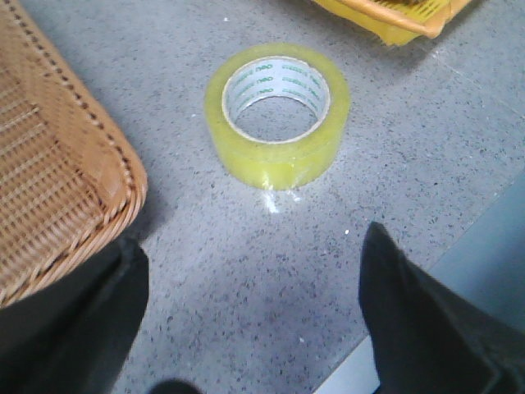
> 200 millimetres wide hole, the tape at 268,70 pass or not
yes
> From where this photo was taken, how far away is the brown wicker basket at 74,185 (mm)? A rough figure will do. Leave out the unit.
320
